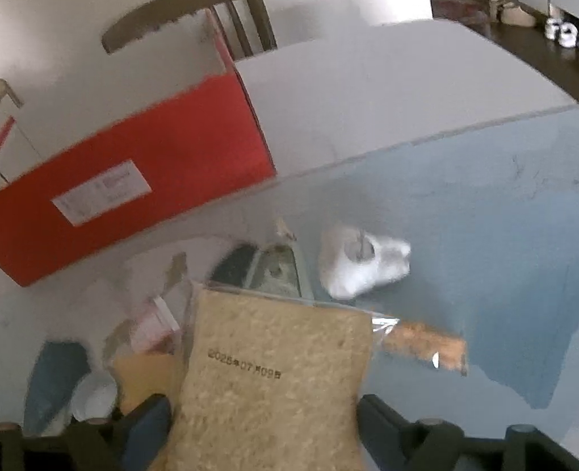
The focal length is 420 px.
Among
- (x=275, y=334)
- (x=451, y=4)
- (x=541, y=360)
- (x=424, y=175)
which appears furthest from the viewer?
(x=451, y=4)

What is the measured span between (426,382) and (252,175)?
0.716 feet

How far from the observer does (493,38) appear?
6.630 feet

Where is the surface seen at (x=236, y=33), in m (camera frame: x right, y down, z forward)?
(-0.138, -0.567, 1.080)

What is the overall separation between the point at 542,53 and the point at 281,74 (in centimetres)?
209.4

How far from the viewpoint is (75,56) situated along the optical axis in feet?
3.452

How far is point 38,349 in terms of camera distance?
306 millimetres

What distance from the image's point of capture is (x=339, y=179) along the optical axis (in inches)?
13.36

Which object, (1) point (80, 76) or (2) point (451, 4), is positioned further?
(2) point (451, 4)

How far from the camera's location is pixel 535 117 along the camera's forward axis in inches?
13.35

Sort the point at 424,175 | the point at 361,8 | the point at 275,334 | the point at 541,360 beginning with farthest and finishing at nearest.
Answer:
the point at 361,8 > the point at 424,175 > the point at 541,360 > the point at 275,334

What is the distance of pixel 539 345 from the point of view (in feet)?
0.681

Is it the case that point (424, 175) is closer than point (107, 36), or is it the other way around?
point (424, 175)

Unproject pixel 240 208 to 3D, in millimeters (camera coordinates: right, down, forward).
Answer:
(-40, -23, 348)

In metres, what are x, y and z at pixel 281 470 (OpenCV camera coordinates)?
(-0.002, 0.073, 0.118)

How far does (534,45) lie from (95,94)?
235.3cm

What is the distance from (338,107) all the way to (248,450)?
0.359 m

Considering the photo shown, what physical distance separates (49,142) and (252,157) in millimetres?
312

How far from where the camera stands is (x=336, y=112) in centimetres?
40.8

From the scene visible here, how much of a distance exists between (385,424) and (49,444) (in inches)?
3.43

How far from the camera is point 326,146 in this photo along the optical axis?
0.374 metres

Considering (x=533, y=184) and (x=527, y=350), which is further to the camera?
(x=533, y=184)

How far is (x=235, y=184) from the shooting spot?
355 mm
